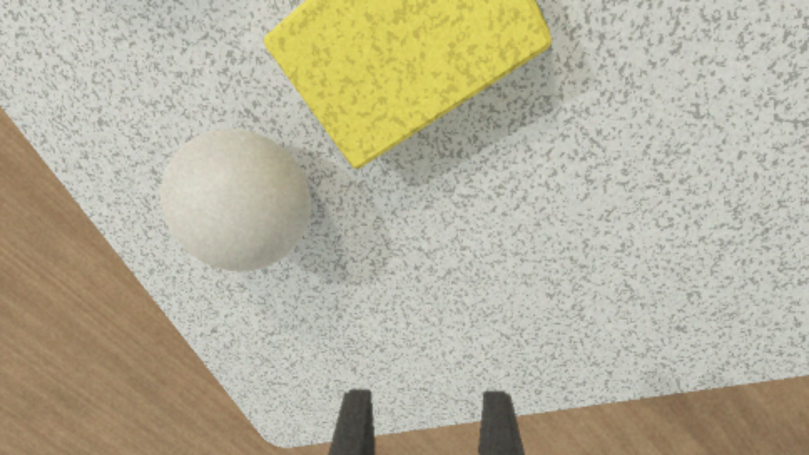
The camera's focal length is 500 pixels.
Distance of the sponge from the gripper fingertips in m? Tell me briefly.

Something like 0.145m.

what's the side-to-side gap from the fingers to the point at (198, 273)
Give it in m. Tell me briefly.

0.145m to the left, approximately.

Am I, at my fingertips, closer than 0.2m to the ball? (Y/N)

Y

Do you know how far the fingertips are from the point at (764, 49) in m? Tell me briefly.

approx 0.198m

